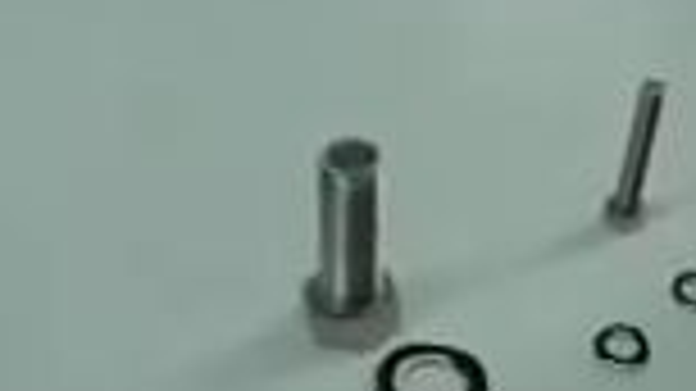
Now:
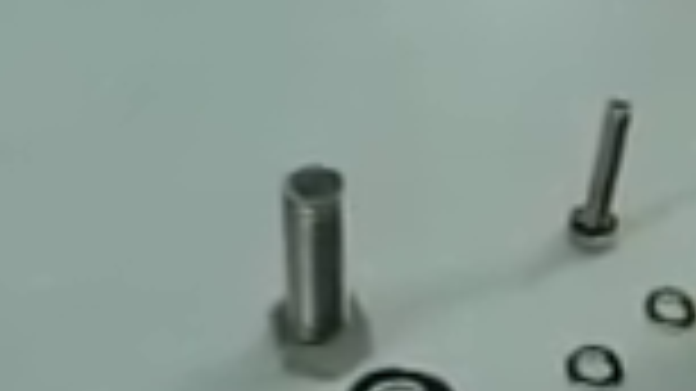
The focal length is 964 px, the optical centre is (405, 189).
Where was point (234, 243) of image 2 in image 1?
[263, 221]
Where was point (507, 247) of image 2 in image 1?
[539, 226]
